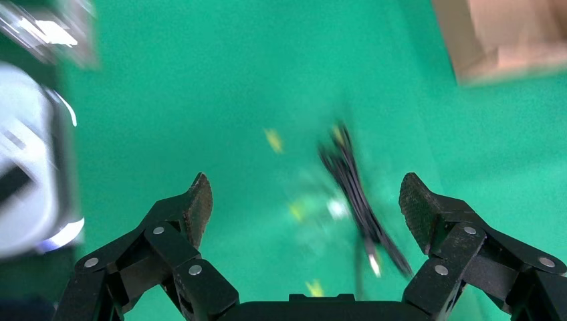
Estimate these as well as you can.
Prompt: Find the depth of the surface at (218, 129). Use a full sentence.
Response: The image puts the surface at (218, 129) at a depth of 25.7 centimetres.

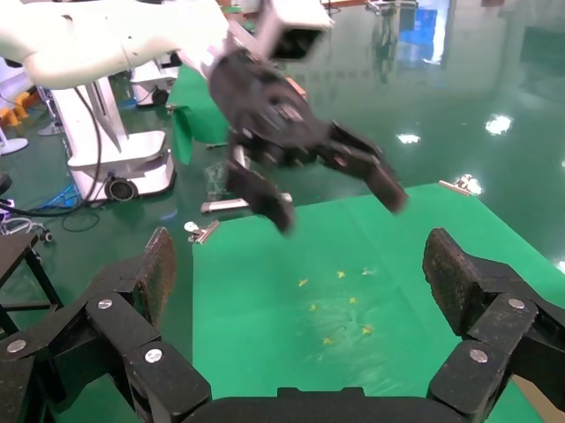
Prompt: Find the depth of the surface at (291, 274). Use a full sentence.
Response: The image puts the surface at (291, 274) at a depth of 66.3 centimetres.

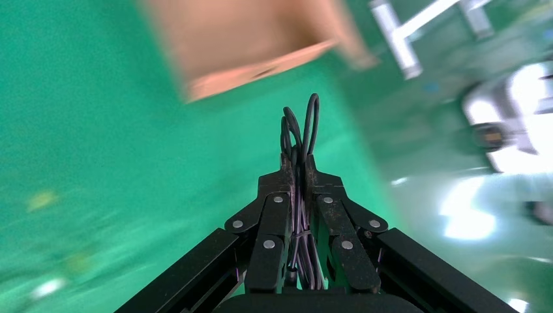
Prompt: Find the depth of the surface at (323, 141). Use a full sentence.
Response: The image puts the surface at (323, 141) at a depth of 37.8 centimetres.

